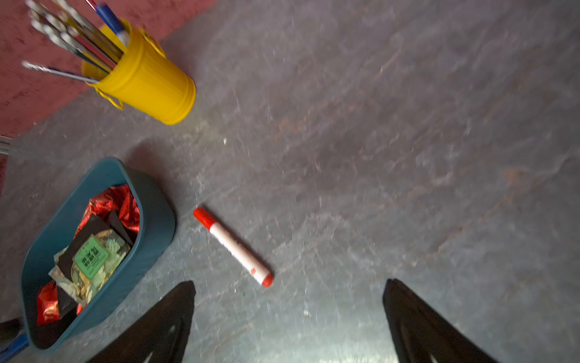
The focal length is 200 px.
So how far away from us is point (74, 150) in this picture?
It's roughly 45.4 centimetres from the lens.
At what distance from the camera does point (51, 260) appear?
I'd say 34.3 centimetres.
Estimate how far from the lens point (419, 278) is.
That's 20.7 centimetres.
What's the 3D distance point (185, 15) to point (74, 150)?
Straight line: 36.9 centimetres.
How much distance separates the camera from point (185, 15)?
42.7 centimetres, roughly.
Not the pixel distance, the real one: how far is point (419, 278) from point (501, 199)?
Close to 10.7 centimetres.
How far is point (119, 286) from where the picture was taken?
Roughly 27.7 centimetres.
